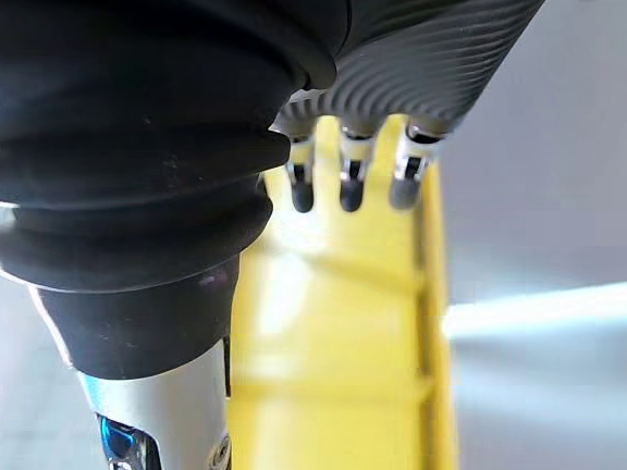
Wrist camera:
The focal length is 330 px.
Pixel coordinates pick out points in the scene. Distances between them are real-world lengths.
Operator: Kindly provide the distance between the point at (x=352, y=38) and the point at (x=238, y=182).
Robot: 37 millimetres
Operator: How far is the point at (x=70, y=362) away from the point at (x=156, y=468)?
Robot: 40 millimetres
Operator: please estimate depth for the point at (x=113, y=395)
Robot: 80 millimetres
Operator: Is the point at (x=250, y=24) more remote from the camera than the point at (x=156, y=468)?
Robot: no
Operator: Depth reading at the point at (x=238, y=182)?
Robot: 70 millimetres
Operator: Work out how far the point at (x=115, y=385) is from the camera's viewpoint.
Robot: 79 millimetres
